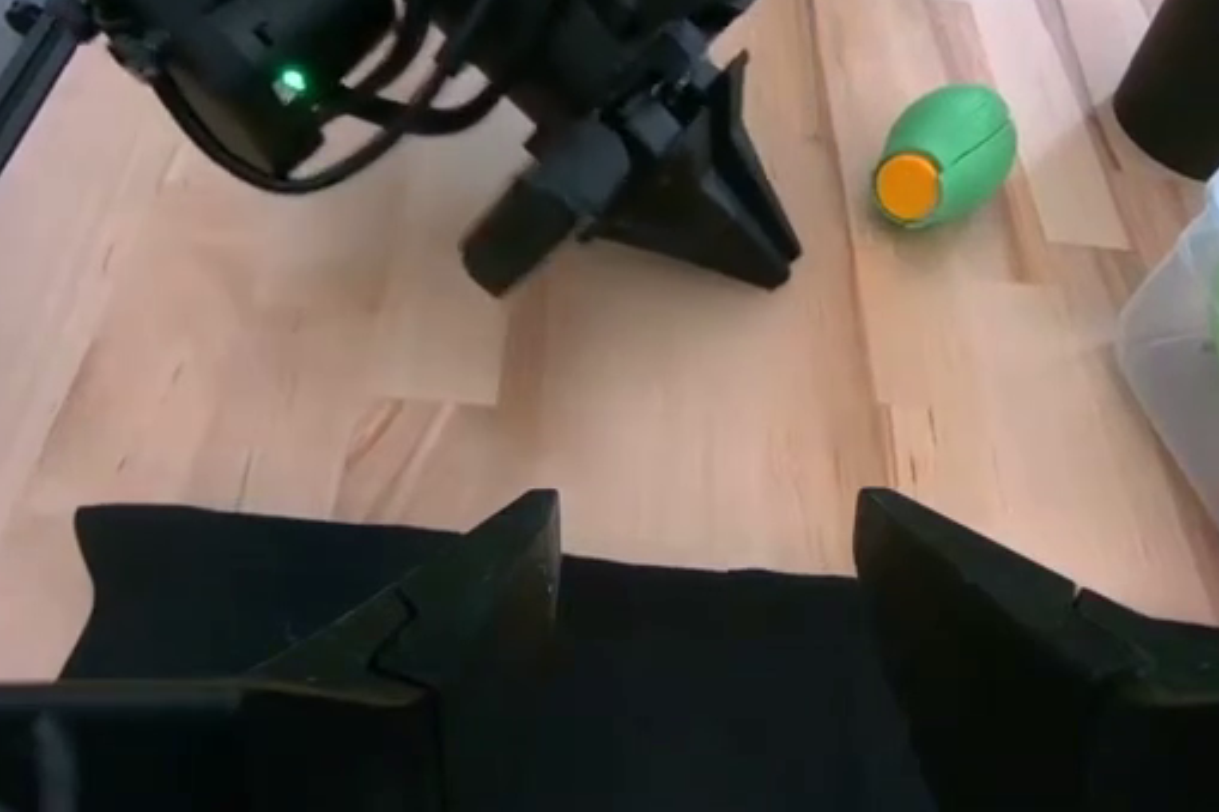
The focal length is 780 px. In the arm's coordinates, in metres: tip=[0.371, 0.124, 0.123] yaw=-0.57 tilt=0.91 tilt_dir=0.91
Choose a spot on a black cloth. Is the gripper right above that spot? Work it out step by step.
Black cloth: at (717, 695)
Going straight down, the gripper lands at: (632, 687)
Error right in the picture ≈ 0.024 m
Error up in the picture ≈ -0.002 m
Picture right, in the arm's axes = (cos(yaw), sin(yaw)) = (cos(-0.57), sin(-0.57)) = (0.842, -0.540)
Picture up, in the arm's axes = (-sin(yaw), cos(yaw)) = (0.540, 0.842)
Move = error right · picture right + error up · picture up = 0.024 · (0.842, -0.540) + (-0.002) · (0.540, 0.842) = (0.019, -0.015) m
Goal = tip + move = (0.371, 0.124) + (0.019, -0.015) = (0.390, 0.109) m
Distance to move = √(0.019² + (-0.015)²) = 0.024 m
Lined up (within 0.02 m)? 0.024 ≥ 0.02, so no
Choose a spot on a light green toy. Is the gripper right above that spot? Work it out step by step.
Light green toy: at (951, 144)
Going straight down, the gripper lands at: (632, 687)
Error right in the picture ≈ 0.122 m
Error up in the picture ≈ 0.205 m
Picture right, in the arm's axes = (cos(yaw), sin(yaw)) = (cos(-0.57), sin(-0.57)) = (0.842, -0.540)
Picture up, in the arm's axes = (-sin(yaw), cos(yaw)) = (0.540, 0.842)
Move = error right · picture right + error up · picture up = 0.122 · (0.842, -0.540) + 0.205 · (0.540, 0.842) = (0.213, 0.107) m
Goal = tip + move = (0.371, 0.124) + (0.213, 0.107) = (0.584, 0.231) m
Distance to move = √(0.213² + 0.107²) = 0.238 m
Lined up (within 0.02 m)? 0.238 ≥ 0.02, so no
